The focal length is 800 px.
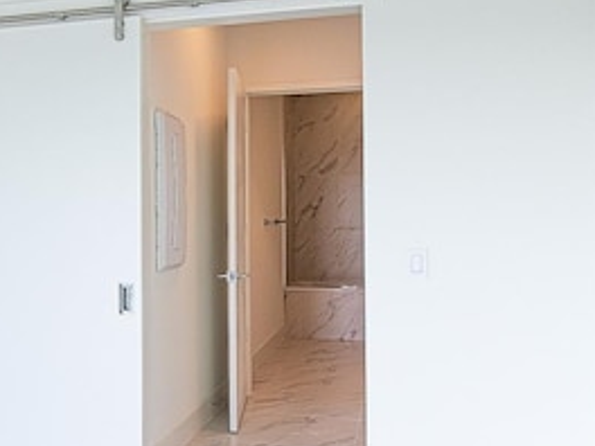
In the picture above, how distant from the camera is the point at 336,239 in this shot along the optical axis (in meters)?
9.20

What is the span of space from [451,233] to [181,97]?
5.96 feet

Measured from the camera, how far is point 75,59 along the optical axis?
3.36 m

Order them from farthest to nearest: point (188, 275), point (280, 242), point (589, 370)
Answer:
point (280, 242), point (188, 275), point (589, 370)

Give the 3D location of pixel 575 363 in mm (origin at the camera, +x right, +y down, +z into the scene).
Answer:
(983, 514, 3181)

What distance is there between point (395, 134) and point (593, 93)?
2.28ft

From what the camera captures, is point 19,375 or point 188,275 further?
point 188,275

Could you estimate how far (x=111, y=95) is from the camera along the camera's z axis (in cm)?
333

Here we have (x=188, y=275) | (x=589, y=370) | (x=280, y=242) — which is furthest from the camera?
(x=280, y=242)

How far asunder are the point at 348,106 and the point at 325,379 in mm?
3872

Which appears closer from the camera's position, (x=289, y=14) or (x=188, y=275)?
(x=289, y=14)

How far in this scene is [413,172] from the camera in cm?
325

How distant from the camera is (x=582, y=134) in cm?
317

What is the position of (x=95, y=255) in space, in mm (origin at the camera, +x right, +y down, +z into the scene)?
(-871, 142, 3354)

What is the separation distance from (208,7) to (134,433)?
183cm

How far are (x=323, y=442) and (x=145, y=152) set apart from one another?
2.05m

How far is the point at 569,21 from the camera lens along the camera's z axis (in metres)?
3.18

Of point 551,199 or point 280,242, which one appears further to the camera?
point 280,242

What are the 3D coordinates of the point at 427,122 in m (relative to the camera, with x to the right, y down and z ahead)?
(0.48, -0.39, 3.24)

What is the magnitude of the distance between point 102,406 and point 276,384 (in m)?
2.79

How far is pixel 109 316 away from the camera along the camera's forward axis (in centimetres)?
335

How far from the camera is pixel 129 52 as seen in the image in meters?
3.33

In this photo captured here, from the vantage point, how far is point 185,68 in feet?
14.6
